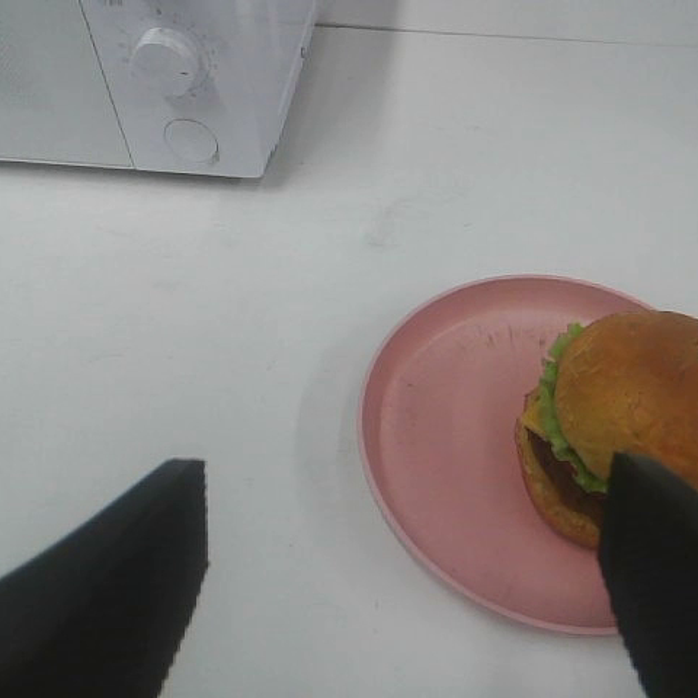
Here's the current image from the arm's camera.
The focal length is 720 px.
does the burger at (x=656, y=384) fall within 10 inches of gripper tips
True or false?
true
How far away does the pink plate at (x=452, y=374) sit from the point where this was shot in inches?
approximately 16.7 inches
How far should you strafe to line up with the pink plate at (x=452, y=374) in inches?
right: 1.3 inches
